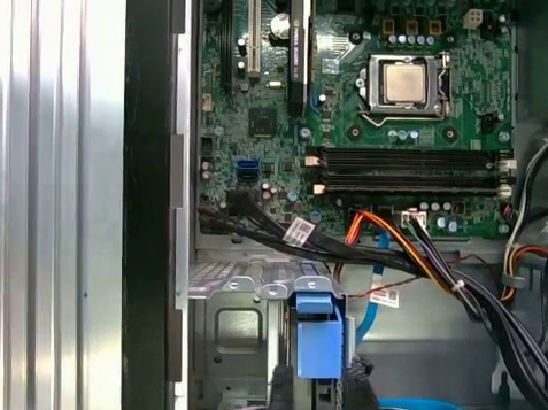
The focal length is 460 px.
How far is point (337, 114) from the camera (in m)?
0.351
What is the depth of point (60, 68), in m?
0.363
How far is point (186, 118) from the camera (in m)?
0.199
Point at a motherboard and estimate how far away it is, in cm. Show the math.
Location: (355, 59)
Opposite edges: (201, 75), (511, 85)
Apparent size = sqrt((511 - 201)^2 + (85 - 75)^2) = 310 px
Physical size: about 24.2 cm
Depth = focal length * physical size / apparent size = 460 * 24.2 / 310 = 35.9 cm
